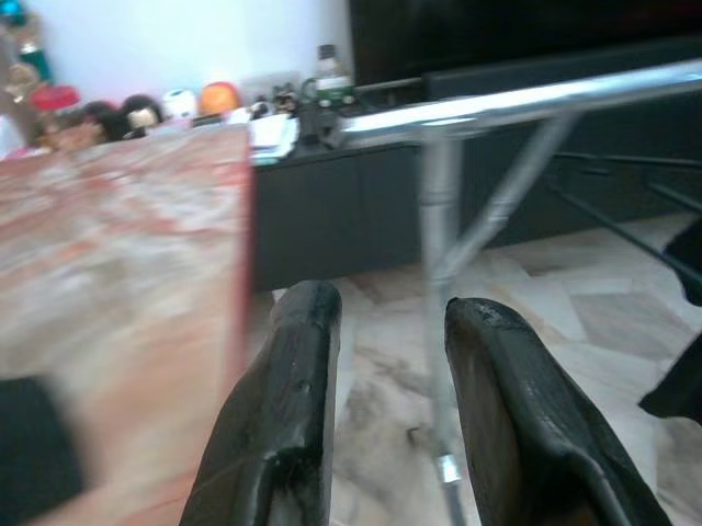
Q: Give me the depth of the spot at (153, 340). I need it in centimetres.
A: Roughly 26.9cm from the viewpoint.
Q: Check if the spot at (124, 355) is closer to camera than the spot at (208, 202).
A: yes
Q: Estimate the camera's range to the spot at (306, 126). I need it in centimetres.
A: Somewhere near 108.9cm.
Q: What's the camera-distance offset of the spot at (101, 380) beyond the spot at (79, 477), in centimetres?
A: I'd say 4.8cm.
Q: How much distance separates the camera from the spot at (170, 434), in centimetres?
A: Around 21.2cm.
